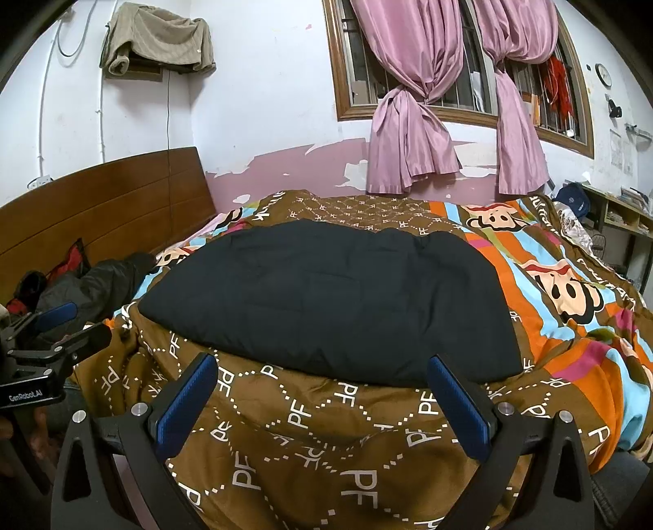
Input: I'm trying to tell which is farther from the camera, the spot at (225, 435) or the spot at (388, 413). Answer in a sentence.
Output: Of the spot at (225, 435) and the spot at (388, 413), the more remote from the camera is the spot at (388, 413).
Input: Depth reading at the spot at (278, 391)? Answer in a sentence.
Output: From the lens, the spot at (278, 391) is about 28.6 centimetres away.
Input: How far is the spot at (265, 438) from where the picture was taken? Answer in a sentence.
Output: The camera sees the spot at (265, 438) at a depth of 21.1 centimetres.
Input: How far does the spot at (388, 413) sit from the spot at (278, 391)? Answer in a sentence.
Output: Taking depth into account, the spot at (278, 391) and the spot at (388, 413) are 13.8 centimetres apart.
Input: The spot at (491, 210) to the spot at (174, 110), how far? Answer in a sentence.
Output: The actual distance between the spot at (491, 210) and the spot at (174, 110) is close to 180.6 centimetres.
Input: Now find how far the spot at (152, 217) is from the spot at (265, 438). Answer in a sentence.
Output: The distance of the spot at (265, 438) from the spot at (152, 217) is about 114.5 centimetres.
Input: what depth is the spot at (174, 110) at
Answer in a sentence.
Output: The spot at (174, 110) appears at a camera distance of 101.6 centimetres.
